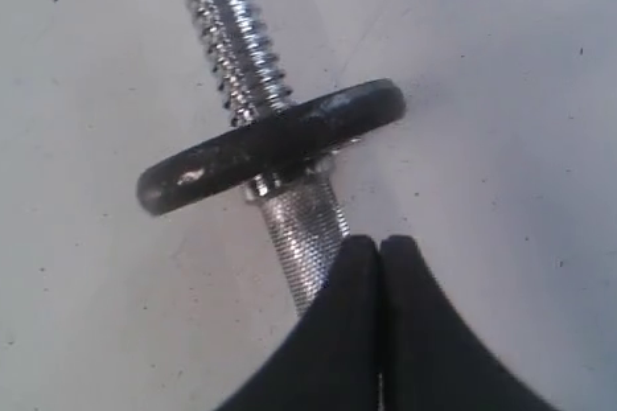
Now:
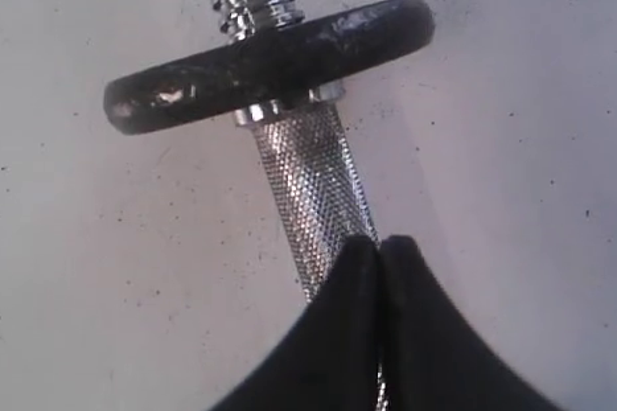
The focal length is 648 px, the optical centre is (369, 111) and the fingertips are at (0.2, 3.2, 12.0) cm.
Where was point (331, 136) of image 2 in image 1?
[326, 203]
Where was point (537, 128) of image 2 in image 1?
[506, 191]
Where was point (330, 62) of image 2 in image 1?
[320, 136]
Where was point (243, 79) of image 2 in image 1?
[251, 154]
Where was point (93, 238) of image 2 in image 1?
[121, 326]
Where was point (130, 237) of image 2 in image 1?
[154, 323]
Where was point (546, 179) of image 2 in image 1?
[519, 236]
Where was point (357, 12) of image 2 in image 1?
[339, 94]
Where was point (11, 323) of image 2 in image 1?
out of view
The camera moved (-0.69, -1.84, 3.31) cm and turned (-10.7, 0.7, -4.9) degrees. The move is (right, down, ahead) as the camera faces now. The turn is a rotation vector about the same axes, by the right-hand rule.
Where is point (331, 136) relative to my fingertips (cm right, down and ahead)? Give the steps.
In image 1: (326, 203)
Lens distortion: small
With the camera's turn undone = (326, 203) rotated by (10.7, -0.7, 4.9) degrees = (316, 77)
Disparity in y = 77 - 136 = -59 px
Pixels from centre = 77 - 111 = -34 px
Depth = (focal length * move down - pixels from centre * move ahead) / disparity = (648 * (-1.84) - (-34) * 3.31) / (-59) = (-1192.32 - (-112.54)) / (-59) = -1079.78 / (-59) = 18.3 cm
Right of the camera = (x - centre x) * depth / focal length = (331 - 369) * 18.3 / 648 = -1.1 cm
Down from the camera = (y - centre y) * depth / focal length = (136 - 111) * 18.3 / 648 = 0.7 cm
Offset = (right, down, depth) - fingertips = (-1.1, 0.7, 18.3) - (0.2, 3.2, 12.0) = (-1.3, -2.5, 6.3) cm
Between the fingers? no
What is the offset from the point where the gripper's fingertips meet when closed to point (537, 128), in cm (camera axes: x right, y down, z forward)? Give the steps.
In image 1: (506, 191)
Lens distortion: small
With the camera's turn undone = (506, 191) rotated by (10.7, -0.7, 4.9) degrees = (495, 81)
Disparity in y = 81 - 128 = -47 px
Pixels from centre = 81 - 111 = -30 px
Depth = (focal length * move down - pixels from centre * move ahead) / disparity = (648 * (-1.84) - (-30) * 3.31) / (-47) = (-1192.32 - (-99.3)) / (-47) = -1093.02 / (-47) = 23.3 cm
Right of the camera = (x - centre x) * depth / focal length = (537 - 369) * 23.3 / 648 = 6.0 cm
Down from the camera = (y - centre y) * depth / focal length = (128 - 111) * 23.3 / 648 = 0.6 cm
Offset = (right, down, depth) - fingertips = (6.0, 0.6, 23.3) - (0.2, 3.2, 12.0) = (5.8, -2.6, 11.3) cm
Between the fingers? no
